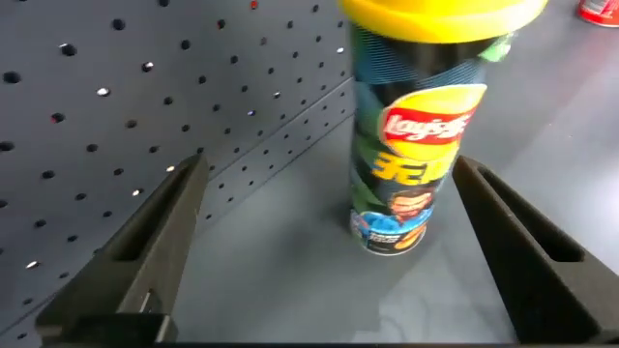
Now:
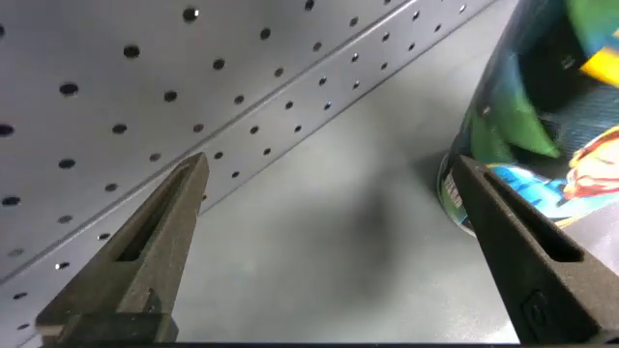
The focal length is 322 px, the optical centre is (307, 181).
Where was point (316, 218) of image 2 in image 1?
[267, 245]
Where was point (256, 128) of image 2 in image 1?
[223, 184]
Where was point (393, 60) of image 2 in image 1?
[315, 133]
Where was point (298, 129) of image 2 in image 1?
[251, 183]
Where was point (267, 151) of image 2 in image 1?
[230, 199]
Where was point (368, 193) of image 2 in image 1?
[302, 225]
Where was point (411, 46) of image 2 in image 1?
[326, 125]
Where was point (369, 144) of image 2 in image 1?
[303, 191]
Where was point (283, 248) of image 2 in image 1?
[245, 267]
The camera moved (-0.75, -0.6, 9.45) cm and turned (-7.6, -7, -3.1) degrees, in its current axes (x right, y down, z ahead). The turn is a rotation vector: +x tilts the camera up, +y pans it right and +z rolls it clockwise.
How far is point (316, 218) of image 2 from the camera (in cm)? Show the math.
In image 1: (267, 245)
Lens distortion: small
With the camera's turn undone = (267, 245) rotated by (7.6, 7, 3.1) degrees = (305, 200)
Parallax in y = 200 - 218 = -18 px
Pixels from centre = 200 - 181 = 19 px
Depth = (focal length · move down - pixels from centre · move ahead) / parallax = (322 · (-0.6) - 19 · 9.45) / (-18) = (-193.2 - 179.55) / (-18) = -372.75 / (-18) = 20.7 cm
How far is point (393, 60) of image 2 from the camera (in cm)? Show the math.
In image 1: (315, 133)
Lens distortion: small
With the camera's turn undone = (315, 133) rotated by (7.6, 7, 3.1) degrees = (359, 89)
Parallax in x = 359 - 393 = -34 px
Pixels from centre = 359 - 307 = 52 px
Depth = (focal length · move right - pixels from centre · move ahead) / parallax = (322 · (-0.75) - 52 · 9.45) / (-34) = (-241.5 - 491.4) / (-34) = -732.9 / (-34) = 21.6 cm
